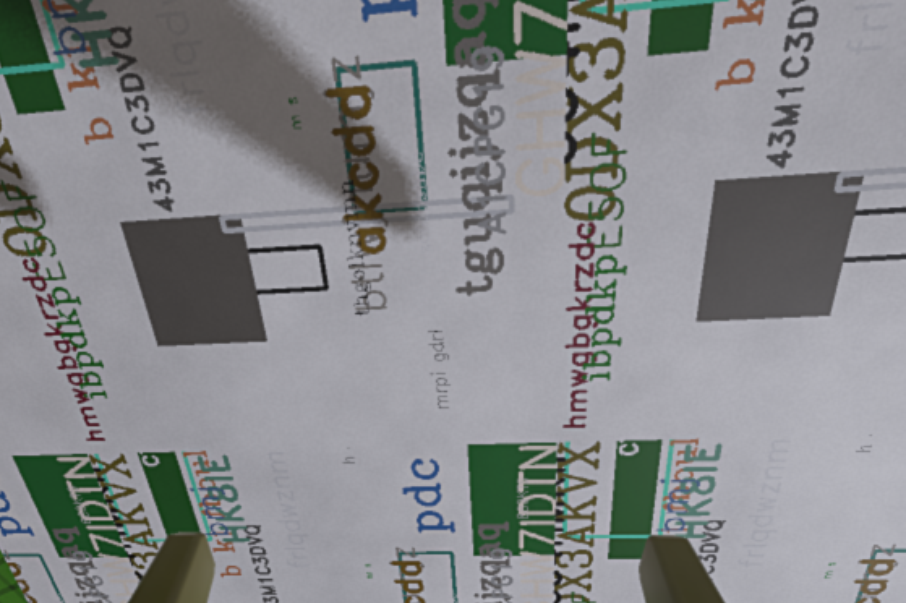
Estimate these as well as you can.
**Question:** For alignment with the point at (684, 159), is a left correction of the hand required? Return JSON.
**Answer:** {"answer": false}

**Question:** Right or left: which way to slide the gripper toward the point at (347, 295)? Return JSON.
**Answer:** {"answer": "left"}

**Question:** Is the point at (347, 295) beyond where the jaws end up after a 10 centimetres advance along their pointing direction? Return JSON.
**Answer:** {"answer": false}

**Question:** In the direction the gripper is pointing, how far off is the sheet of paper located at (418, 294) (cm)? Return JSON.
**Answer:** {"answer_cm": 7.0}

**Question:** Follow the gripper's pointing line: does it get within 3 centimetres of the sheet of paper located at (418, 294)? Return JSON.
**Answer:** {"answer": true}

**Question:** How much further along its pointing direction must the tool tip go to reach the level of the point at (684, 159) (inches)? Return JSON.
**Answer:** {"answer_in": 2.8}

